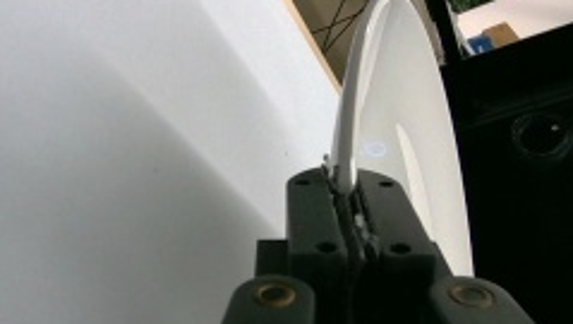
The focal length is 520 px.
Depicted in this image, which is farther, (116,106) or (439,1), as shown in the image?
(439,1)

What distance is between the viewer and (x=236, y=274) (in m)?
0.24

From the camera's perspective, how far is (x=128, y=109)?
19.7 cm

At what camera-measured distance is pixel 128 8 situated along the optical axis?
216 millimetres

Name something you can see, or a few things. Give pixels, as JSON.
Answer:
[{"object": "plate", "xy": [389, 94]}]

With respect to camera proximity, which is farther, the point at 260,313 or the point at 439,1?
the point at 439,1

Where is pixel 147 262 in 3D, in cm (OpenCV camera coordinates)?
(-4.8, 3.5, 18.1)

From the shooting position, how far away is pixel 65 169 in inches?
6.24

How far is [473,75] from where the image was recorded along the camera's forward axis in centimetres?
135.8

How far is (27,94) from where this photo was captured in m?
0.15

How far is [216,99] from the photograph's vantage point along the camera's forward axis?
0.27 metres

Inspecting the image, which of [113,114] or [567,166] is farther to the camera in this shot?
[567,166]

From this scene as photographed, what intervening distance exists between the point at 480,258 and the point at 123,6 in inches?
52.54

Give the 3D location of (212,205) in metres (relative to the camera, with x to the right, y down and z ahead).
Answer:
(-0.033, 0.019, 0.234)

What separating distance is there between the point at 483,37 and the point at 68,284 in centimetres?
213.1

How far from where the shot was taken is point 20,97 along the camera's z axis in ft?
0.49

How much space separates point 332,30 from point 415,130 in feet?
5.10

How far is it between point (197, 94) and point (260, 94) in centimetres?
8.2
